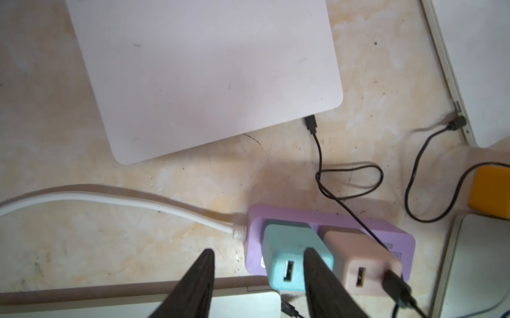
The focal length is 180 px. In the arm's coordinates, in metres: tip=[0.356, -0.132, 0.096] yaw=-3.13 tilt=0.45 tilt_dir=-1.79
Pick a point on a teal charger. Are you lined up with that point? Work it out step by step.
Teal charger: at (287, 239)
Where the gripper would land: (249, 215)
Offset right in the image ~ 0.024 m
Offset up in the image ~ -0.002 m
Image right, in the arm's axes = (cos(yaw), sin(yaw)) = (cos(-3.13), sin(-3.13)) = (-1.000, -0.012)
Image up, in the arm's axes = (-sin(yaw), cos(yaw)) = (0.012, -1.000)
Move = offset right * image right + offset up * image up = 0.024 * (-1.000, -0.012) + (-0.002) * (0.012, -1.000) = (-0.024, 0.002) m
Goal = tip + move = (0.356, -0.132) + (-0.024, 0.002) = (0.332, -0.130) m
Length of the move = sqrt((-0.024)**2 + 0.002**2) = 0.024 m
Lined up (within 0.02 m)? 0.024 >= 0.02, so no
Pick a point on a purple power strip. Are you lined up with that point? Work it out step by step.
Purple power strip: at (397, 240)
Where the gripper would land: (249, 215)
Offset right in the image ~ 0.135 m
Offset up in the image ~ -0.024 m
Image right, in the arm's axes = (cos(yaw), sin(yaw)) = (cos(-3.13), sin(-3.13)) = (-1.000, -0.012)
Image up, in the arm's axes = (-sin(yaw), cos(yaw)) = (0.012, -1.000)
Move = offset right * image right + offset up * image up = 0.135 * (-1.000, -0.012) + (-0.024) * (0.012, -1.000) = (-0.135, 0.022) m
Goal = tip + move = (0.356, -0.132) + (-0.135, 0.022) = (0.221, -0.110) m
Length of the move = sqrt((-0.135)**2 + 0.022**2) = 0.137 m
Lined up (within 0.02 m)? 0.137 >= 0.02, so no
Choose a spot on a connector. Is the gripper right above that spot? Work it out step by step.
Connector: at (455, 124)
Where the gripper would land: (249, 215)
Offset right in the image ~ 0.215 m
Offset up in the image ~ 0.079 m
Image right, in the arm's axes = (cos(yaw), sin(yaw)) = (cos(-3.13), sin(-3.13)) = (-1.000, -0.012)
Image up, in the arm's axes = (-sin(yaw), cos(yaw)) = (0.012, -1.000)
Move = offset right * image right + offset up * image up = 0.215 * (-1.000, -0.012) + 0.079 * (0.012, -1.000) = (-0.214, -0.082) m
Goal = tip + move = (0.356, -0.132) + (-0.214, -0.082) = (0.142, -0.214) m
Length of the move = sqrt((-0.214)**2 + (-0.082)**2) = 0.229 m
Lined up (within 0.02 m)? 0.229 >= 0.02, so no
